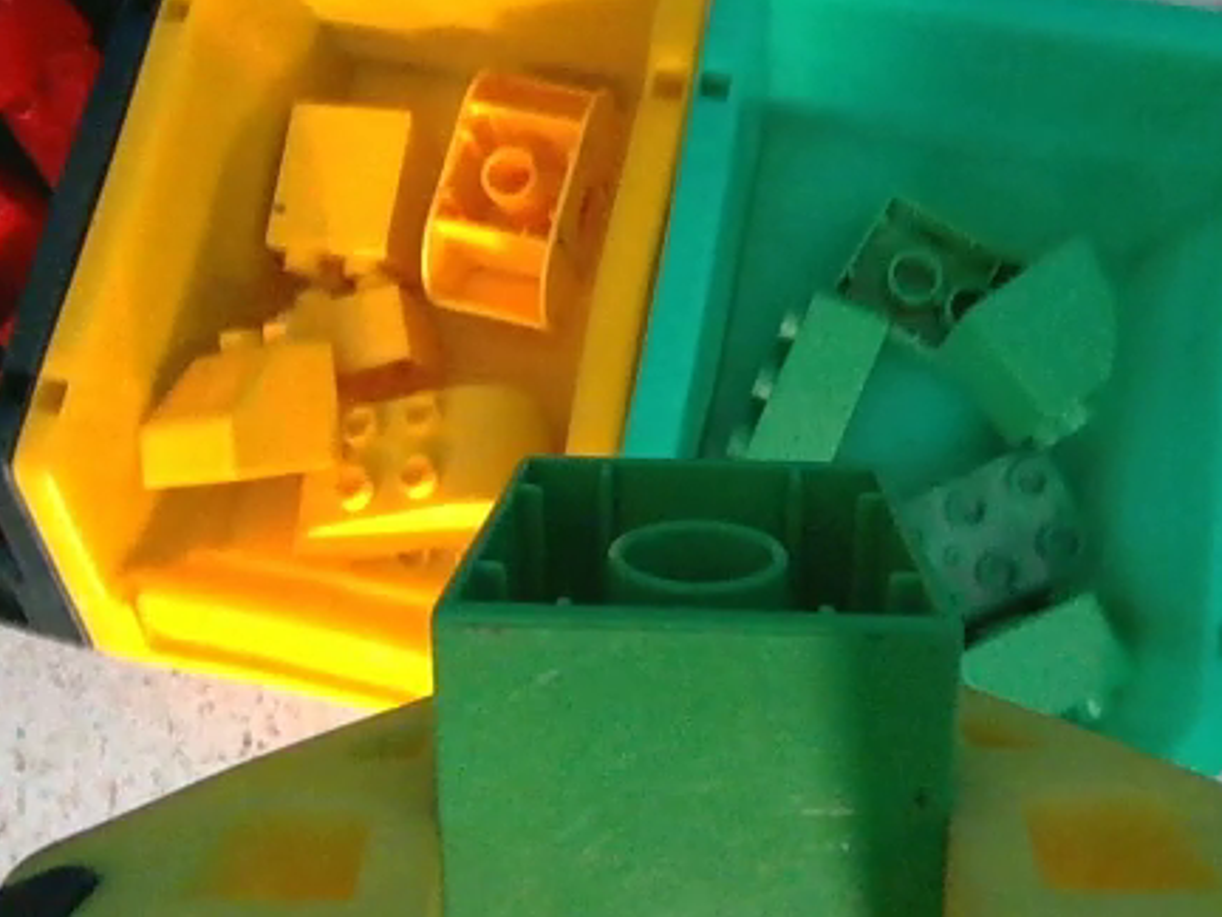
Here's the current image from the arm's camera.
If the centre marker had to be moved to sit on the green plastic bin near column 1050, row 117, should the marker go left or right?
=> right
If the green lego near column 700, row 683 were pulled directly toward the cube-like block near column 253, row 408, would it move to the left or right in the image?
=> left
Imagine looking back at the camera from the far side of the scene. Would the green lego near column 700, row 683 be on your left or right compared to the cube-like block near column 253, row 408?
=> left
